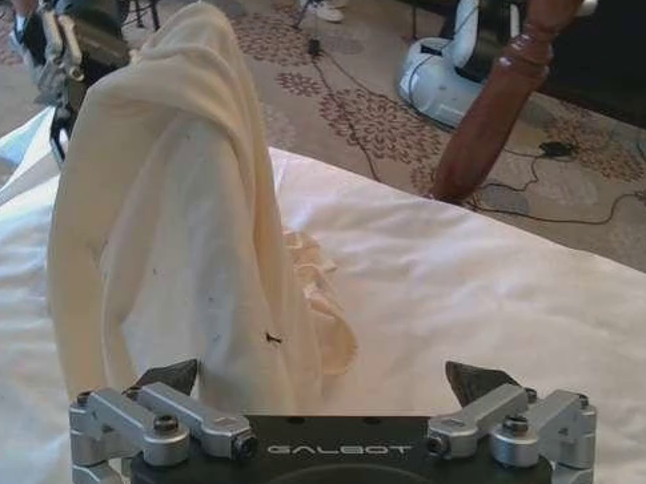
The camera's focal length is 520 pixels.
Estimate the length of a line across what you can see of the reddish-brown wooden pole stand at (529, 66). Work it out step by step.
True size ≈ 8.0 cm
Edge pixels: (503, 53), (545, 75)
Size in the image = √((545 - 503)² + (75 - 53)²) = 47 px
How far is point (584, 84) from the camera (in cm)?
306.9
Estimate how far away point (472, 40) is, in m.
2.243
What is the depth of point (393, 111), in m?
2.488
